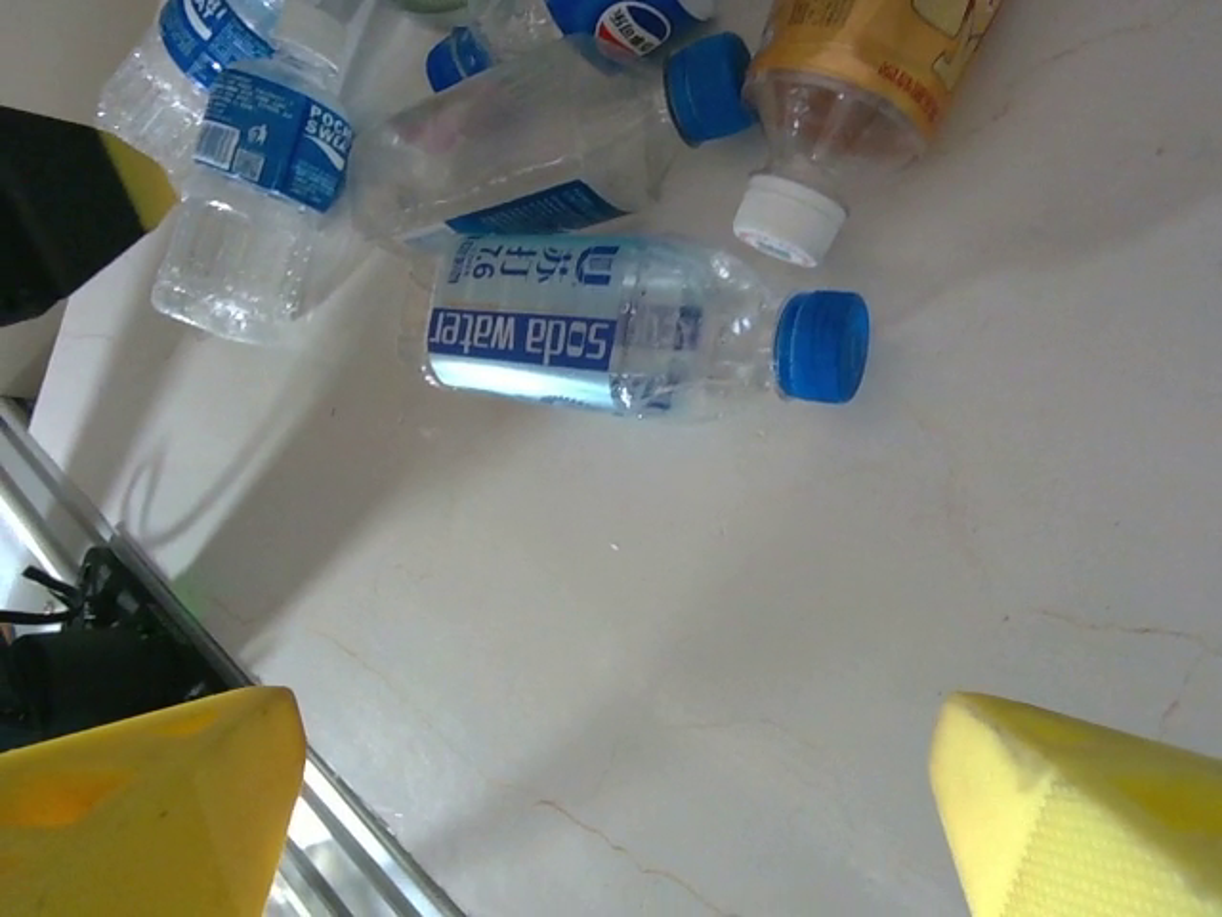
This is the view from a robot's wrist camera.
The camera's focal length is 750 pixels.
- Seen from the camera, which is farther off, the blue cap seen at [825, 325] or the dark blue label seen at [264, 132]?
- the dark blue label
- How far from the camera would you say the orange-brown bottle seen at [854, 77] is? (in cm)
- approx. 19.7 centimetres
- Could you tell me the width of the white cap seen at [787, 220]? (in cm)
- approx. 2.9 centimetres
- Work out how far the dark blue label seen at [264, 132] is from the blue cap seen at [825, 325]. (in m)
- approx. 0.277 metres
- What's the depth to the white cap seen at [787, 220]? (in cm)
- approx. 21.8 centimetres
